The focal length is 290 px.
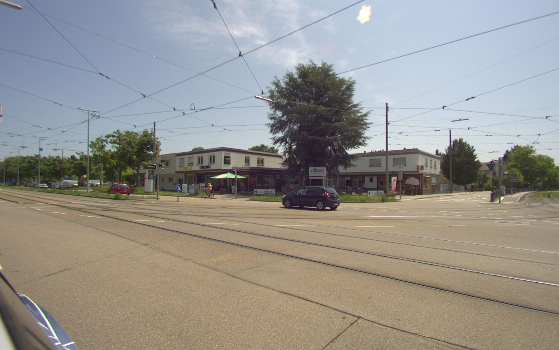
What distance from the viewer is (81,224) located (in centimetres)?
1015

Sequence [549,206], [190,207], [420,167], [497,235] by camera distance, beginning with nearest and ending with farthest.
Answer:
[497,235]
[190,207]
[549,206]
[420,167]

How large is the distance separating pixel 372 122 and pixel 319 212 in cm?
2711

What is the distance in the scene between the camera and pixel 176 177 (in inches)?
2242

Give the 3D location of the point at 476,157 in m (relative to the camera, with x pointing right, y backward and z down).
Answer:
(55.07, -79.59, -4.52)

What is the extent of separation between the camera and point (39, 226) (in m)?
9.63

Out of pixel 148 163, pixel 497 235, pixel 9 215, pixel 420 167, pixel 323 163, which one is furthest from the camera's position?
pixel 148 163

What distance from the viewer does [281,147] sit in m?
43.6

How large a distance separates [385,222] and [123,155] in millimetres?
47976

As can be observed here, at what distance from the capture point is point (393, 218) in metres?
13.2

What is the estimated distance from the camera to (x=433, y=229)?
31.4 ft

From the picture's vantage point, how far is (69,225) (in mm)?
9603

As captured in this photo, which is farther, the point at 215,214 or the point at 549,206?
the point at 549,206

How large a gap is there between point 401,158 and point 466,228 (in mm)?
40747

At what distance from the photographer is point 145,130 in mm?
50669

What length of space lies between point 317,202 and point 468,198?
115 feet

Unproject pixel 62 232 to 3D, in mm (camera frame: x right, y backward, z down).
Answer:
(-6128, -8371, 1635)

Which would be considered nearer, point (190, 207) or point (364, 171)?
point (190, 207)

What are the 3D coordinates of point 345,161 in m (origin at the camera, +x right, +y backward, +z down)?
(9.58, -39.83, -1.64)

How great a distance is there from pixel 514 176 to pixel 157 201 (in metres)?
53.5

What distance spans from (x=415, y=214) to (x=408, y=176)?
36.9 metres

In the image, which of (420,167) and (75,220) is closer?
(75,220)

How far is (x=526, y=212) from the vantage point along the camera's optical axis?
16831 mm
